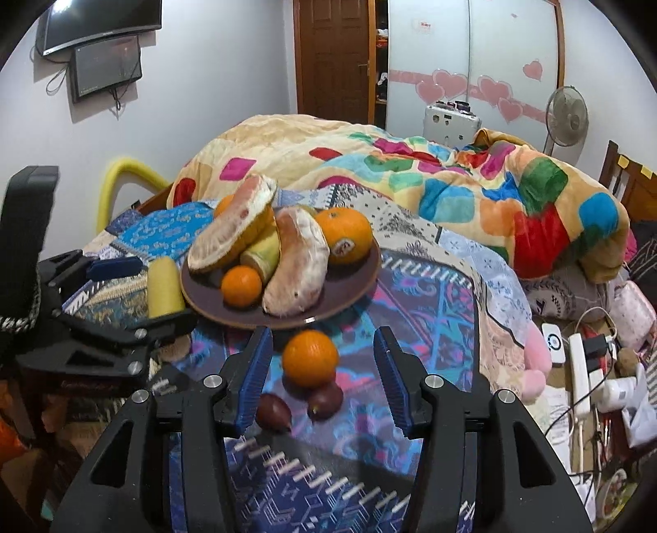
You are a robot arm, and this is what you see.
- Any idea how wide the orange at x=311, y=358 is?
- Somewhere near 35mm.
- What's the distance to the brown plate from the camera position?
- It's roughly 220mm from the lens.
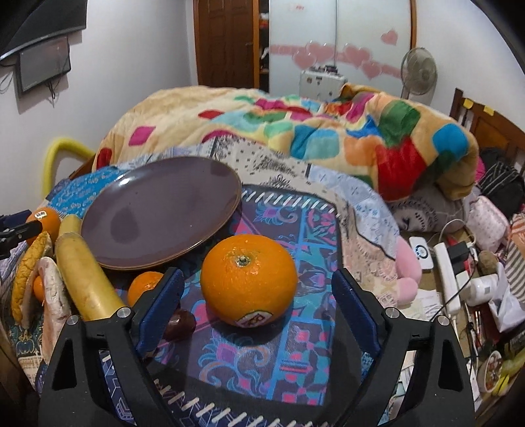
- Any idea how wide the small orange at x=248, y=275 is?
- Somewhere near 57mm.
- What's the distance to the patterned cloth at x=392, y=143 from the camera position?
- It's roughly 430mm from the lens.
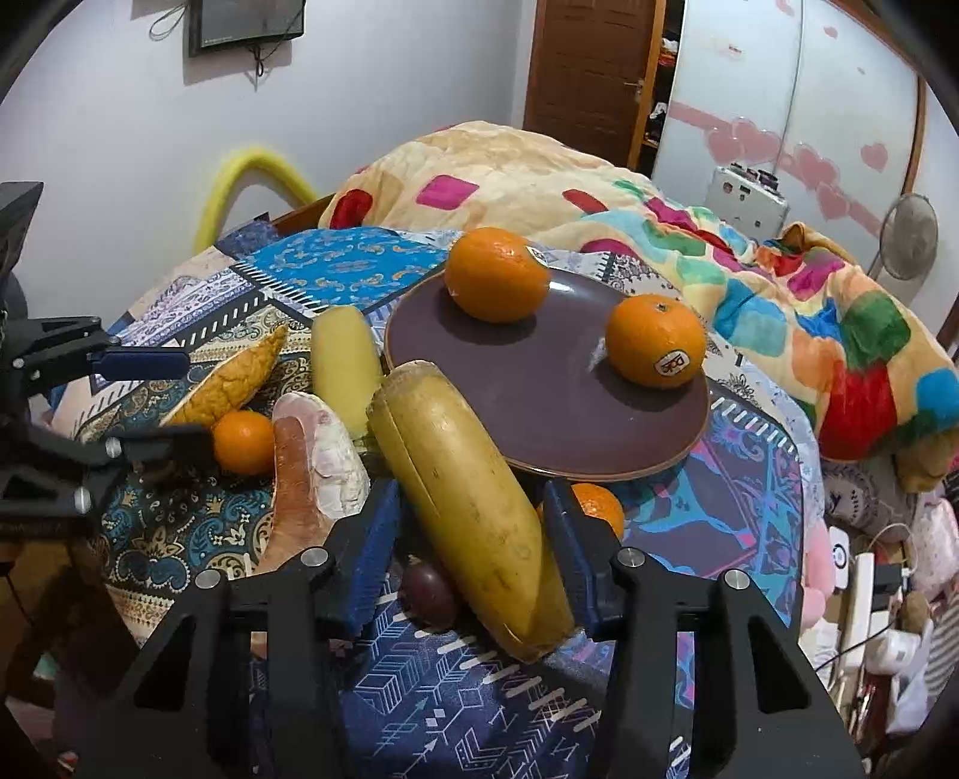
- What's the distance to the brown plate from the camera position?
- It's roughly 208mm from the lens.
